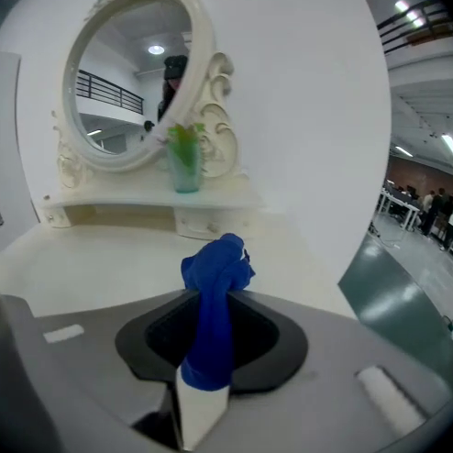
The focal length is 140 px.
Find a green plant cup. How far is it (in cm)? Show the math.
Location: (184, 162)
Edge pixels: (167, 158), (201, 158)
Size in the image = 201 − 167 = 34 px
Real size ≈ 6.8 cm
Distance from the camera = focal length × real size ÷ size in the image = 140 × 6.8 ÷ 34 = 28.0 cm
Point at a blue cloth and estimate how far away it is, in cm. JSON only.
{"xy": [215, 278], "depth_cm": 10.3}
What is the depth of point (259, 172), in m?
0.332
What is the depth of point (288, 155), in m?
0.303
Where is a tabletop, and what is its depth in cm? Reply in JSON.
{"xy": [113, 266], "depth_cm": 22.3}
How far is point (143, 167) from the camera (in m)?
0.342
